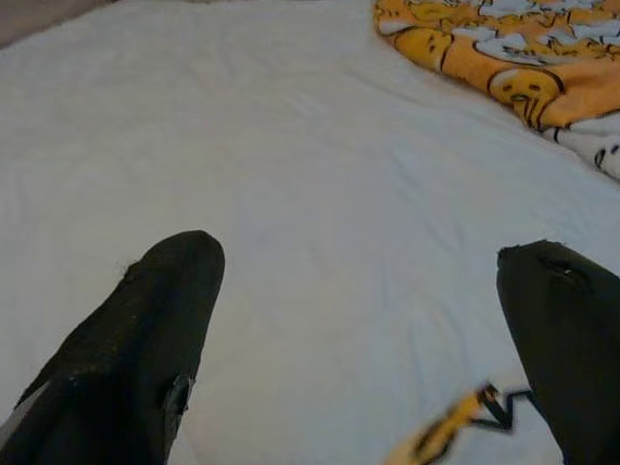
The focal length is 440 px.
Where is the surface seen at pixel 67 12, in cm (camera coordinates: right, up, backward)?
(-55.5, 50.5, -101.9)

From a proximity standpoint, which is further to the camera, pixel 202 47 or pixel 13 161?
pixel 202 47

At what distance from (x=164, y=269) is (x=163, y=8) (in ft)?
3.764

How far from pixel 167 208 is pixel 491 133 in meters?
0.377

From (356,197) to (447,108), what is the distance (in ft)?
0.770

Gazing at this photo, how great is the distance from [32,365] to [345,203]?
0.927ft

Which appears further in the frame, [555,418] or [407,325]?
[407,325]

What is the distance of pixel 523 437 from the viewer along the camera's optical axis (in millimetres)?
244

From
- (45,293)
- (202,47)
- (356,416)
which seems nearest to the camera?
(356,416)

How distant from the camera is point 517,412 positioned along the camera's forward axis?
0.830ft

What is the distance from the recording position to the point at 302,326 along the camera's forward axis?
32.3 cm

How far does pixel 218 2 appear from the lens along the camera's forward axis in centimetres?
107.1

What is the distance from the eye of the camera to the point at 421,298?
0.333 metres

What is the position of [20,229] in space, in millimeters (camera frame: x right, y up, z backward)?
(-273, 3, -425)

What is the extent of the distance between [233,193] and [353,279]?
16.8cm

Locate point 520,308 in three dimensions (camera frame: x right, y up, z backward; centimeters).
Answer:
(4.4, -1.6, -9.0)

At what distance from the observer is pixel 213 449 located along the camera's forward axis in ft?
0.898

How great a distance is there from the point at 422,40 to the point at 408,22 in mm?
182

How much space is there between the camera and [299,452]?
0.875ft

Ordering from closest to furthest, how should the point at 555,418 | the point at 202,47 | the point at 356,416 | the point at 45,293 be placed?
the point at 555,418
the point at 356,416
the point at 45,293
the point at 202,47

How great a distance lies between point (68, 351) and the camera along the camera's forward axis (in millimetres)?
62

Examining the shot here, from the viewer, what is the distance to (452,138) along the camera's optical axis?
515 millimetres

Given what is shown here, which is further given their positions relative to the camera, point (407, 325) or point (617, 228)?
point (617, 228)
